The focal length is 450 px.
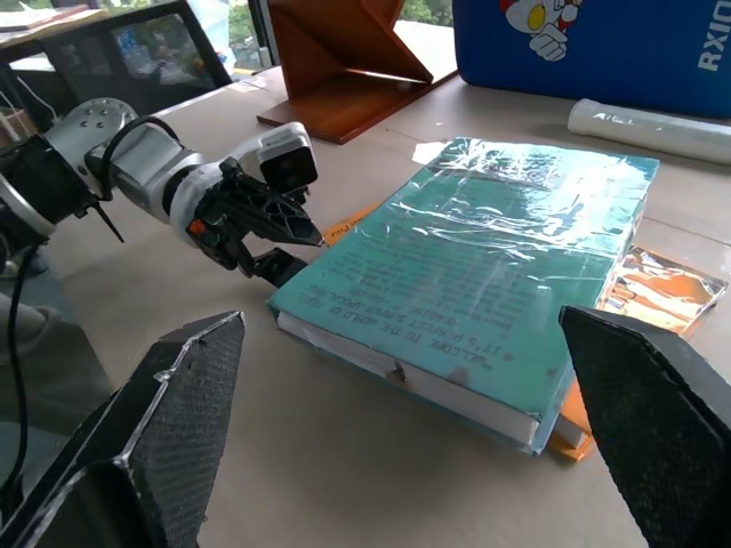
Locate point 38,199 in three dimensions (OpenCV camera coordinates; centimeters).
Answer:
(-23.9, -5.6, 32.9)

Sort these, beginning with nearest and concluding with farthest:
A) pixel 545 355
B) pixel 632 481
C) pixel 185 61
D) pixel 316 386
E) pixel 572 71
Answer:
pixel 632 481, pixel 545 355, pixel 316 386, pixel 572 71, pixel 185 61

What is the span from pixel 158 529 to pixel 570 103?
0.583m

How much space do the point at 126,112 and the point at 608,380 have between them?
0.375m

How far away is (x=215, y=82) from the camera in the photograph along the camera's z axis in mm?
1227

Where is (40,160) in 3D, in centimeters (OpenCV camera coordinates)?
(-23.4, -8.4, 32.4)

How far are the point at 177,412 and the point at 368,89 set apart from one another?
628 millimetres

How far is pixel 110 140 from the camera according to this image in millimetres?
328

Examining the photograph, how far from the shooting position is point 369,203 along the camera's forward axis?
1.418ft

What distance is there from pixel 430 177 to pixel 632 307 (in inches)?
6.73

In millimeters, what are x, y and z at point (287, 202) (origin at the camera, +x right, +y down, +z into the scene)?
(-45, -44, 273)

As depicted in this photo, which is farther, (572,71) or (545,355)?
(572,71)

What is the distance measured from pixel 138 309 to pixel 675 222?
0.437 m

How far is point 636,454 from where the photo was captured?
0.074 meters

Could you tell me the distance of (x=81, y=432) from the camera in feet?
0.200

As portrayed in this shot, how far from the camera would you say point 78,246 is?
1.504ft

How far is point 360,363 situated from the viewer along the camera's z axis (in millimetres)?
256

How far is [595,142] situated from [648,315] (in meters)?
0.261

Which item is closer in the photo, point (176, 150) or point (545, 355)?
point (545, 355)

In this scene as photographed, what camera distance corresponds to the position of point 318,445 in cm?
26.0

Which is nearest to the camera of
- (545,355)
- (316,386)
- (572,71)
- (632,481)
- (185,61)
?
(632,481)

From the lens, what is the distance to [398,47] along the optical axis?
1.777 ft
